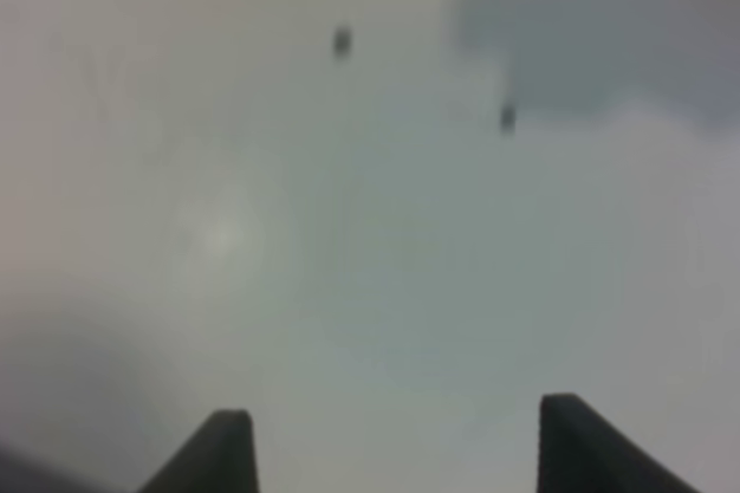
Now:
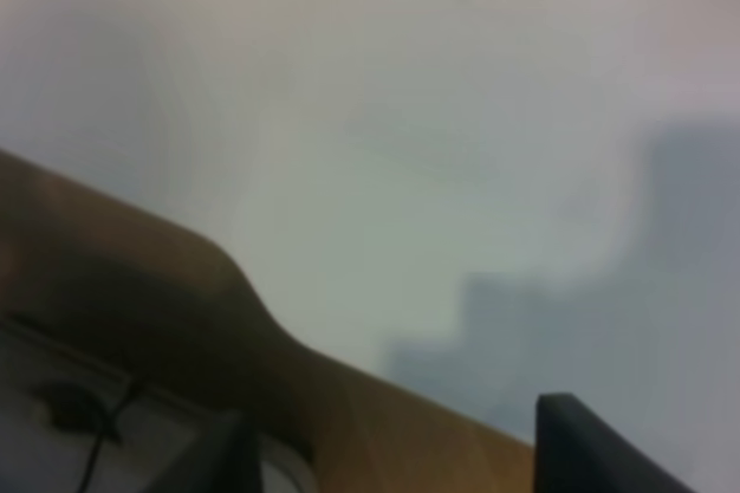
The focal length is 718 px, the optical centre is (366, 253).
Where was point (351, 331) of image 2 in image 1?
out of view
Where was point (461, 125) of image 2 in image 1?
[411, 488]
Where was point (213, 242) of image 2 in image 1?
out of view
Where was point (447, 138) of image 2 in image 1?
out of view
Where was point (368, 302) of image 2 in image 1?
out of view
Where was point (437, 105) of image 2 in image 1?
[389, 469]
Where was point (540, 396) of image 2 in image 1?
on the gripper
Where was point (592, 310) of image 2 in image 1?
out of view
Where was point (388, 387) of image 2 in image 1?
out of view
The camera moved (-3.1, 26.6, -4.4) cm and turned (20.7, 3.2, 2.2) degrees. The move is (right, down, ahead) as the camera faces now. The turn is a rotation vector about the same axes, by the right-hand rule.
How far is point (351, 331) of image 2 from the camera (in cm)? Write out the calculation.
Match in image 1: out of view, so can't triangulate
Estimated depth ≈ 30.7 cm
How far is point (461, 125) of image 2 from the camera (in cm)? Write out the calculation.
Match in image 1: (411, 488)
Lens distortion: small
Without the rotation = (411, 488) rotated by (-20.7, -3.2, -2.2) degrees = (392, 828)
Shift in y = 828 - 125 = 703 px
Pixels from centre = 828 - 253 = 575 px
Depth = (focal length · move down - pixels from centre · move ahead) / shift = (718 · 26.6 - 575 · (-4.4)) / 703 = (19098.8 - (-2530)) / 703 = 21628.8 / 703 = 30.8 cm
